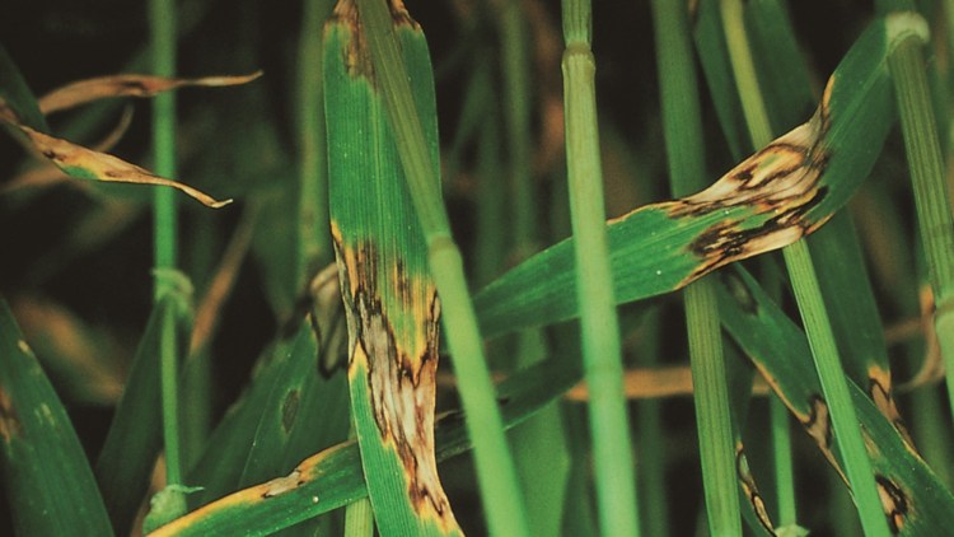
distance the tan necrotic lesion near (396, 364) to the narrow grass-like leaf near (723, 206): 4.6 centimeters.
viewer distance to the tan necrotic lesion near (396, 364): 19.3 centimeters.
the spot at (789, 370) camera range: 20.6 centimeters.
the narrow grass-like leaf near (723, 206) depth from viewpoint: 19.5 centimeters.
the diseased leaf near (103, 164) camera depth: 20.6 centimeters.
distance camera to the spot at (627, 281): 19.9 centimeters.
